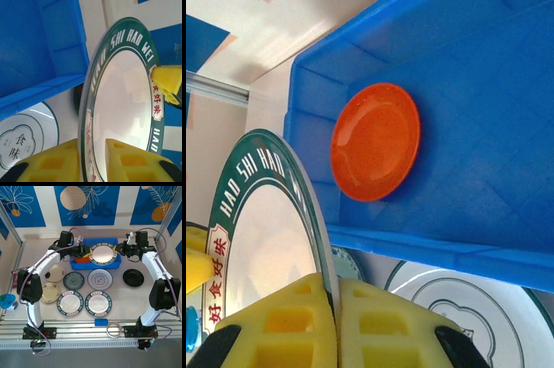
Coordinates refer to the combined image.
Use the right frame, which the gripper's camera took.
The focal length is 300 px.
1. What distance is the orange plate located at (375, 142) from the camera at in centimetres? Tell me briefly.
Depth: 39.2 cm.
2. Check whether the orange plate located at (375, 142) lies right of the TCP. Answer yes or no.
Yes
